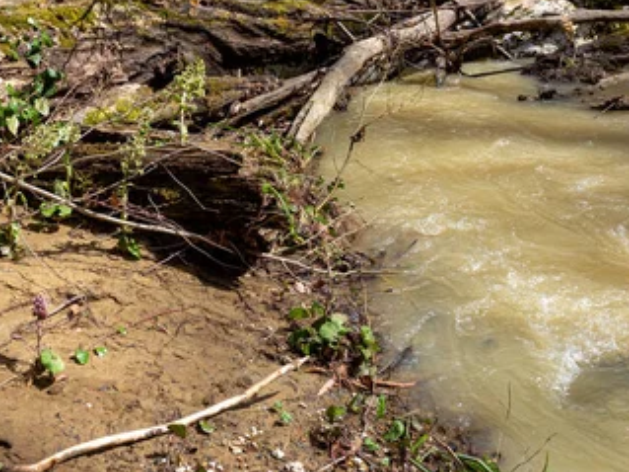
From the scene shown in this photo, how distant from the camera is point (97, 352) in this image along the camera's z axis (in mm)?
3047

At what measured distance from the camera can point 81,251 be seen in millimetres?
3836

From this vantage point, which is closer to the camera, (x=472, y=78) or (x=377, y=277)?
(x=377, y=277)

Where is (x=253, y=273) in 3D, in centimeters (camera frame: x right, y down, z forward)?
(-38, 23, 420)

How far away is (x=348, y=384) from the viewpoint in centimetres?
343

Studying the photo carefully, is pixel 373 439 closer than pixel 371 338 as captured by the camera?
Yes

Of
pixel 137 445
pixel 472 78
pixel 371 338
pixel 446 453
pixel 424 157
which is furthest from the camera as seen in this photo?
pixel 472 78

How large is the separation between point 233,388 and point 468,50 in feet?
22.7

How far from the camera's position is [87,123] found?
449 centimetres

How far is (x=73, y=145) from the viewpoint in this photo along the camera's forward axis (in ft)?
13.7

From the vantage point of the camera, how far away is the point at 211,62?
6526 mm

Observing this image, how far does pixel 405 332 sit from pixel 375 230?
1171mm

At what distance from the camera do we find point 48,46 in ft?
16.1

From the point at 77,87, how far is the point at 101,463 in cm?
333

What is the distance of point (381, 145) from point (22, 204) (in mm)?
3369

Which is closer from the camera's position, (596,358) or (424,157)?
(596,358)

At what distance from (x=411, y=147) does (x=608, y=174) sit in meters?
1.59

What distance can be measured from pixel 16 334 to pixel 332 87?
12.5 ft

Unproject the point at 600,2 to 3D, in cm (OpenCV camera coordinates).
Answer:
(378, -312, 982)

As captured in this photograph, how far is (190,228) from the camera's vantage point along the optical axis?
406 cm

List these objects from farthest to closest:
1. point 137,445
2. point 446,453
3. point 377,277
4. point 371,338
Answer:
point 377,277, point 371,338, point 446,453, point 137,445

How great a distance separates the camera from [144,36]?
5.70 metres

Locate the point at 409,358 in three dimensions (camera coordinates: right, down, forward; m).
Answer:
(0.49, 0.65, 3.77)
